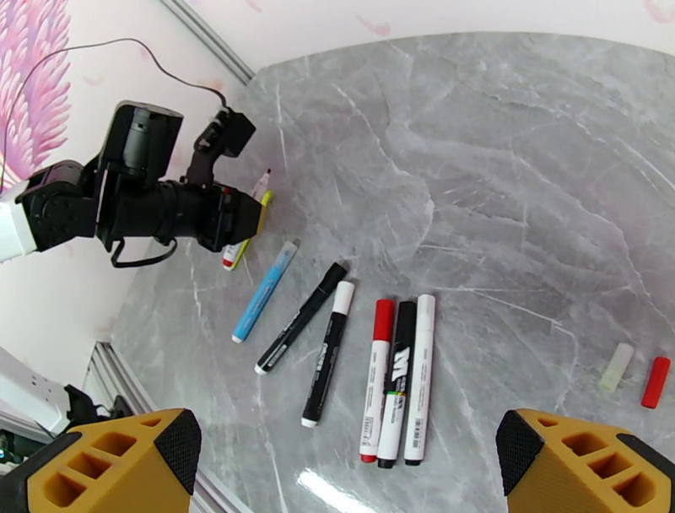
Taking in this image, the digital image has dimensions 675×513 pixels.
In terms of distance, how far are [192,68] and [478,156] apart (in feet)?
2.227

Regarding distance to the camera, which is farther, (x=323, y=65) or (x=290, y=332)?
(x=323, y=65)

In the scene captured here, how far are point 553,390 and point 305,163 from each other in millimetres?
412

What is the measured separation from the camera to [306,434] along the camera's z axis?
31.2 cm

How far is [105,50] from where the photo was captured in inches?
19.59

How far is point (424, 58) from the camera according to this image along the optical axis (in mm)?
460

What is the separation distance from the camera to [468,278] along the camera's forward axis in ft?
0.986

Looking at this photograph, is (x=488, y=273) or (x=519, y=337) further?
(x=488, y=273)

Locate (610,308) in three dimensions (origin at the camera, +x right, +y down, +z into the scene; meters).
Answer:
(0.212, 0.040, 0.222)

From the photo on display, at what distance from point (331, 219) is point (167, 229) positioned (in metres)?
0.186

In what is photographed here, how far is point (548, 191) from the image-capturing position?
29.1 cm

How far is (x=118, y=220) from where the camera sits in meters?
0.263

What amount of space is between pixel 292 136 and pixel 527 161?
357 millimetres

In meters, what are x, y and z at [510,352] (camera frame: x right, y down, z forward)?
(0.131, 0.075, 0.255)

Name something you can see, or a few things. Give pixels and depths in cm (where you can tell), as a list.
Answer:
- pale cap (617, 367): 19.8 cm
- blue pen (265, 291): 40.5 cm
- loose red cap (656, 382)
- black cap (407, 314): 30.3 cm

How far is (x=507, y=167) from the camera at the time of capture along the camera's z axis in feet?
1.061

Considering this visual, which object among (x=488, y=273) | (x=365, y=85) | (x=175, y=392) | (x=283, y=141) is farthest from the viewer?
(x=283, y=141)

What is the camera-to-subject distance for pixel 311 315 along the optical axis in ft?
1.190
